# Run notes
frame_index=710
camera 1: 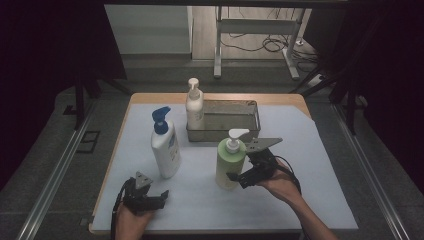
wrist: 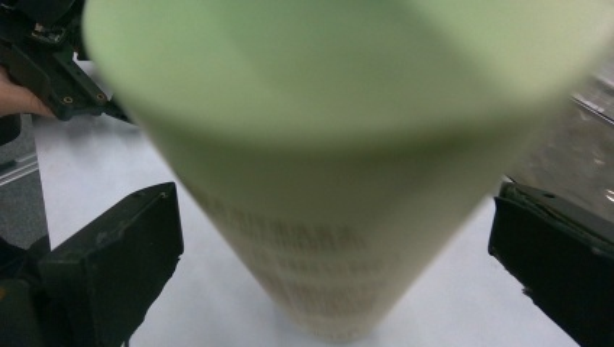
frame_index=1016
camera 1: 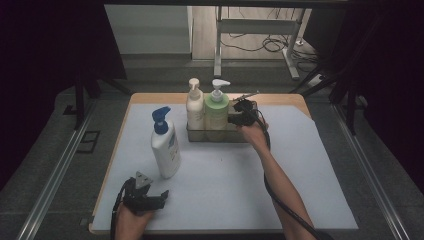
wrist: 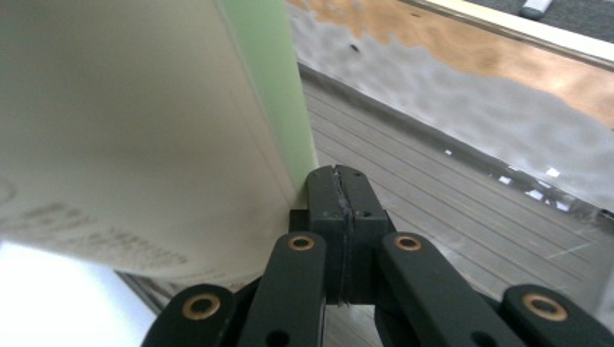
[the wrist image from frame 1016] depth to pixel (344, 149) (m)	0.192
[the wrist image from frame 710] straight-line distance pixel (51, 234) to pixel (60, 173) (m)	0.060
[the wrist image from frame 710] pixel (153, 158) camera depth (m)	0.266
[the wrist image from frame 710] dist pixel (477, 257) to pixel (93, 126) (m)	0.336
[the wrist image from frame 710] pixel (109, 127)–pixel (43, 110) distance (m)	0.050
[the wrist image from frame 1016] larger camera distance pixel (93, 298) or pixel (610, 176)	pixel (93, 298)
